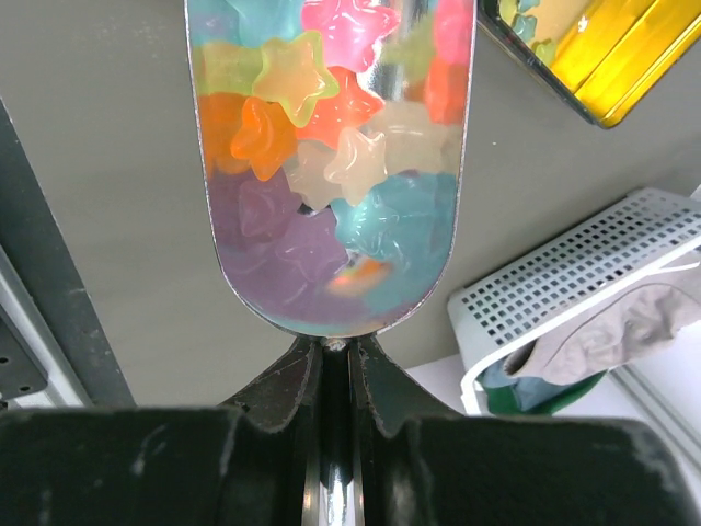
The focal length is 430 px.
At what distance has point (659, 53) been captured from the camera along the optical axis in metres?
0.299

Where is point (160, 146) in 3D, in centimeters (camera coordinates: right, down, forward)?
(-11.4, -7.2, 25.6)

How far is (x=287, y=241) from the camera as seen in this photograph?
11.0cm

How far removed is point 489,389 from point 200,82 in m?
0.555

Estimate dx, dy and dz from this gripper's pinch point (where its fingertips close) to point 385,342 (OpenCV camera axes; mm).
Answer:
(46, 72, 375)

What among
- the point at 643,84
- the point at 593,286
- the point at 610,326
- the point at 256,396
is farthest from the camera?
the point at 610,326

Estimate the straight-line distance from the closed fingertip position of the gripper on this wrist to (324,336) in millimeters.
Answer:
37

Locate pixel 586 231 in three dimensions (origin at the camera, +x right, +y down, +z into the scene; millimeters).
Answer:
(264, -39, 476)

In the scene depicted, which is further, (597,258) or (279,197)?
(597,258)

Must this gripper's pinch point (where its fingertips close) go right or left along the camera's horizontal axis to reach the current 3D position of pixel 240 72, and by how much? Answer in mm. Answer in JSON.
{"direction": "left", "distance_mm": 22}

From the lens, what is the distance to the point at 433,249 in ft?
0.373

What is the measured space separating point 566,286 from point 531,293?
3.4 centimetres

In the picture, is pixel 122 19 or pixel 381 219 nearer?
pixel 381 219

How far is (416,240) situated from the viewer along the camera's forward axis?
112mm

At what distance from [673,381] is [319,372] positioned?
740mm

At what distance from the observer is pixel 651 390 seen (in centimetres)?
65.7

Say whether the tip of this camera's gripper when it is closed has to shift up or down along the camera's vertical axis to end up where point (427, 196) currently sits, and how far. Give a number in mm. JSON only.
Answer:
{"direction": "up", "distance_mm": 38}

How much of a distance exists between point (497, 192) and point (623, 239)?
0.158 m

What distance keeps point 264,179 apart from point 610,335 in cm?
56.4

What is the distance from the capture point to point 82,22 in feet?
0.658

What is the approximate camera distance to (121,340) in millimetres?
354

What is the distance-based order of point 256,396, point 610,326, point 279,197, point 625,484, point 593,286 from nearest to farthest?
point 625,484 < point 256,396 < point 279,197 < point 593,286 < point 610,326

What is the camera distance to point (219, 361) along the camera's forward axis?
0.425 meters

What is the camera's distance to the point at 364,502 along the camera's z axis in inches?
2.30

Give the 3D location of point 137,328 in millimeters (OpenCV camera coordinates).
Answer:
(-175, 51, 351)

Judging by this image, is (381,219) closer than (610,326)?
Yes

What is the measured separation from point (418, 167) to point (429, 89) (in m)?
0.018
